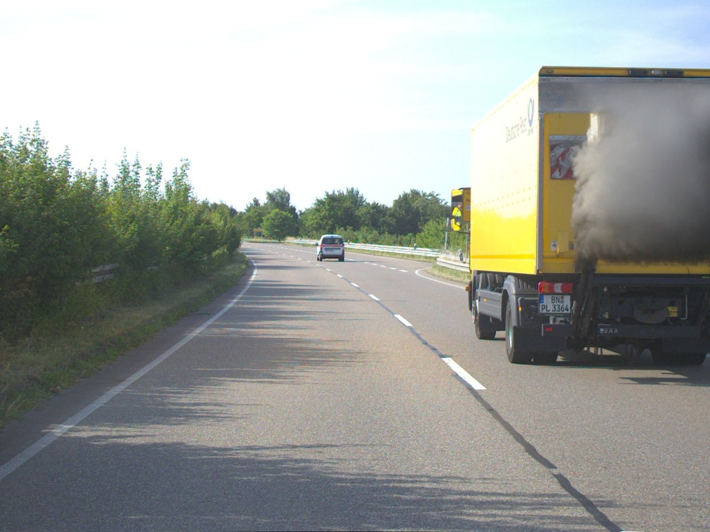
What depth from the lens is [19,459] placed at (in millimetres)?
10541

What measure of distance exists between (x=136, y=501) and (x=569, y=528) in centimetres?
255

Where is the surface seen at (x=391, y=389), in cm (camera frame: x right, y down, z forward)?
(38, 127, 1575)

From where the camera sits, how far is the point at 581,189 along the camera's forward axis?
15150 millimetres

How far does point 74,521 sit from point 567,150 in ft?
26.8

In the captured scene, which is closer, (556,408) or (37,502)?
(37,502)

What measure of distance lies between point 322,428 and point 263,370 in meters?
5.50

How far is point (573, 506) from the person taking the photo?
8.91 m

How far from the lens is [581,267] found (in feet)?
50.4

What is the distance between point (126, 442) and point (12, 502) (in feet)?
8.68

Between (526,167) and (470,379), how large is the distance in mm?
3093

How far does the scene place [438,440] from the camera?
464 inches

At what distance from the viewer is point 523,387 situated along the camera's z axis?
1619cm

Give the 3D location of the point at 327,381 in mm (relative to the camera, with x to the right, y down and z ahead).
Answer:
(-303, 1258, 16662)

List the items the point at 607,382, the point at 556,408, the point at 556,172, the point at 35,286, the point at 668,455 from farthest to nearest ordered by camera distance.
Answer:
the point at 35,286 > the point at 607,382 > the point at 556,172 > the point at 556,408 > the point at 668,455

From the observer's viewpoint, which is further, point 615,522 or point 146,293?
point 146,293

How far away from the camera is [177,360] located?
19200mm

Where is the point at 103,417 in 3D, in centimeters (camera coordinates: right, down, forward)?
(-215, 130, 1302)

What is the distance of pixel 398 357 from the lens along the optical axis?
1980 centimetres

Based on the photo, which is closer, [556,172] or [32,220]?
[556,172]

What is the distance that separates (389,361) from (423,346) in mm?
3036

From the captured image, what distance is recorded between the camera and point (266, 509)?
8.61 m

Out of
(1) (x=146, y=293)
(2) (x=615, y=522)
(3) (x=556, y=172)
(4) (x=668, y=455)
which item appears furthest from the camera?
(1) (x=146, y=293)
